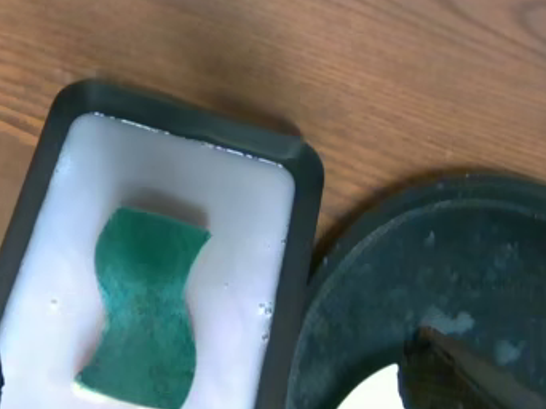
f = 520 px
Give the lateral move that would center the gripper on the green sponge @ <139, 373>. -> 1.4 in left
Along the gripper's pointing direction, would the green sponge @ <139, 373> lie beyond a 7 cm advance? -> Yes
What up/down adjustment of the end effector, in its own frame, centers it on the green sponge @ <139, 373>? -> 6.7 in down
